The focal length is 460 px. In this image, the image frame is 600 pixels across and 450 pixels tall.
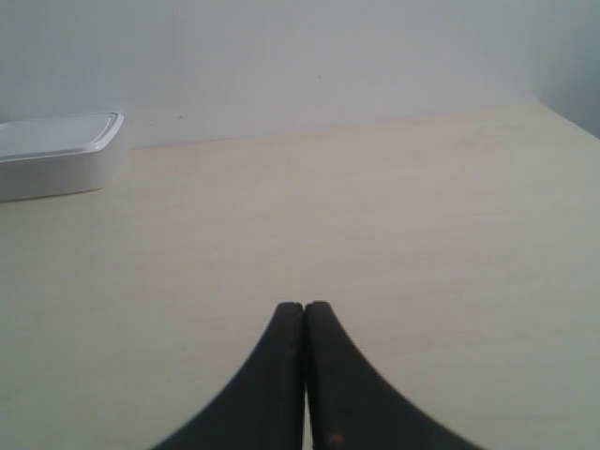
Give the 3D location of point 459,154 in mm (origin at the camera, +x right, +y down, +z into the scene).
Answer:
(212, -70, 611)

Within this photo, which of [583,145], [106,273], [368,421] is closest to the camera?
[368,421]

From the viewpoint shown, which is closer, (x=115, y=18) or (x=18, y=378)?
(x=18, y=378)

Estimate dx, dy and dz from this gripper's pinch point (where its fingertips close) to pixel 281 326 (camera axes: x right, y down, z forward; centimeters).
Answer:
(-0.5, -0.8, -1.9)

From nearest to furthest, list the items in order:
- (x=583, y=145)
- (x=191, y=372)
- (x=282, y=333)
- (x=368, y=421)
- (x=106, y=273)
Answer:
1. (x=368, y=421)
2. (x=282, y=333)
3. (x=191, y=372)
4. (x=106, y=273)
5. (x=583, y=145)

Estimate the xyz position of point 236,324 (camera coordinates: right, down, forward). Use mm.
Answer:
(-51, 98, 385)

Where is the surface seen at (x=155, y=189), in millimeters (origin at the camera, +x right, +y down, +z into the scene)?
(-185, -22, 598)

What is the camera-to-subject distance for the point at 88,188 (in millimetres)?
614

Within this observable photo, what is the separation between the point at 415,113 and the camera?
0.732m

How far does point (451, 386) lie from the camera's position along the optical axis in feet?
1.046

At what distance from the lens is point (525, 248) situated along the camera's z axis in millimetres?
434

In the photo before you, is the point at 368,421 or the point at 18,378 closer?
the point at 368,421

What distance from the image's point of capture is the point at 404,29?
661mm

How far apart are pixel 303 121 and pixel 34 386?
1.666 ft

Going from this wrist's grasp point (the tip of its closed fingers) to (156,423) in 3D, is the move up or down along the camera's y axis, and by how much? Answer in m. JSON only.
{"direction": "down", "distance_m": 0.112}

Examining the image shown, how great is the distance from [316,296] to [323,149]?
0.304 metres

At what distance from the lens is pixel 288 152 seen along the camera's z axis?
0.663 metres

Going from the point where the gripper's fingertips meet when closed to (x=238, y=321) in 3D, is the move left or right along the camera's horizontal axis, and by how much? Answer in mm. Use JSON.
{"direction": "left", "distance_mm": 52}

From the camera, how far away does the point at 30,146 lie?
1.936 feet

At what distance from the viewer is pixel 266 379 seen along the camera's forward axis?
81 millimetres

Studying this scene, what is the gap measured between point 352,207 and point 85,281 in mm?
285

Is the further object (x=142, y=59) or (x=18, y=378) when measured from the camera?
(x=142, y=59)

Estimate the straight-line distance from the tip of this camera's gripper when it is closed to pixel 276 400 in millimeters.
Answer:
47

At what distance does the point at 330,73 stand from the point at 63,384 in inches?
20.61

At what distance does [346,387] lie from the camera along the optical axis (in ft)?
0.254

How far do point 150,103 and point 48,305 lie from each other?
14.27 inches

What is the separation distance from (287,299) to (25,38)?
0.521m
